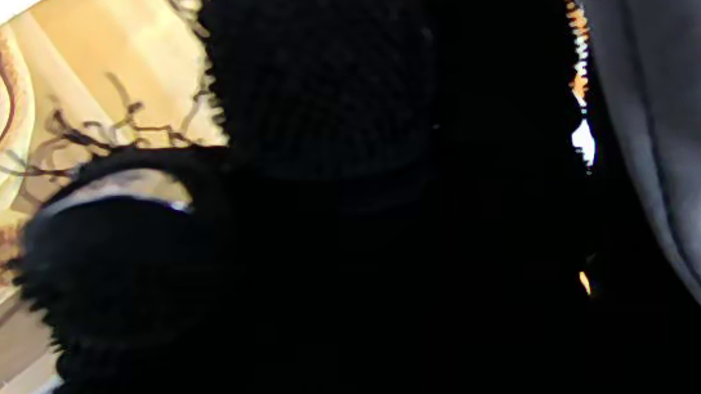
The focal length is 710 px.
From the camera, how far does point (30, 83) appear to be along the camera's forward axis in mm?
507

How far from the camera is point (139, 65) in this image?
514 millimetres

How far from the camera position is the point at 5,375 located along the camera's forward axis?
50.1cm

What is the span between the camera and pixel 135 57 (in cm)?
51.3

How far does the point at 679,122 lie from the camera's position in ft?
0.212

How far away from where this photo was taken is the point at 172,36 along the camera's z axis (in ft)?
1.695

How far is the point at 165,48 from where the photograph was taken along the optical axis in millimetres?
515

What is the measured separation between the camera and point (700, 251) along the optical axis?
0.070 m
